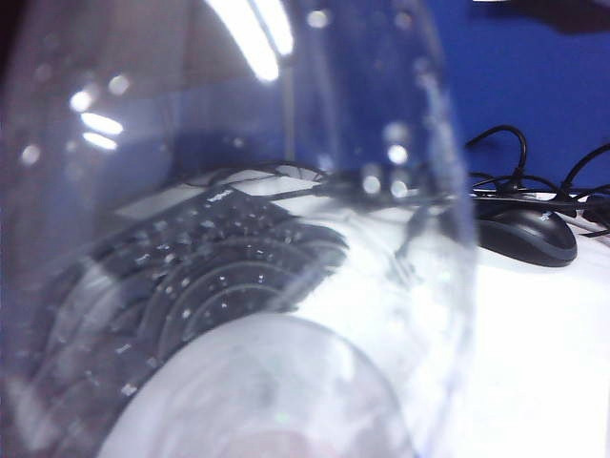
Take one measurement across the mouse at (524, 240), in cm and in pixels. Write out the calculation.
Physical size ≈ 4.3 cm
Edge pixels: (522, 260), (530, 208)
Size in pixels = √((530 - 522)² + (260 - 208)²) = 53 px
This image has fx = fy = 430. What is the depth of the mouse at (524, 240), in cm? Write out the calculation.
Distance = focal length × physical size / size in pixels = 430 × 4.3 / 53 = 34.9 cm
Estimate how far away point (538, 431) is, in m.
0.22
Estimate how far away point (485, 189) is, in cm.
52.3
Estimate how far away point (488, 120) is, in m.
0.55
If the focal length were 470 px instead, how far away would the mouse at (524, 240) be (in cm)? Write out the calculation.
Distance = focal length × physical size / size in pixels = 470 × 4.3 / 53 = 38.1 cm
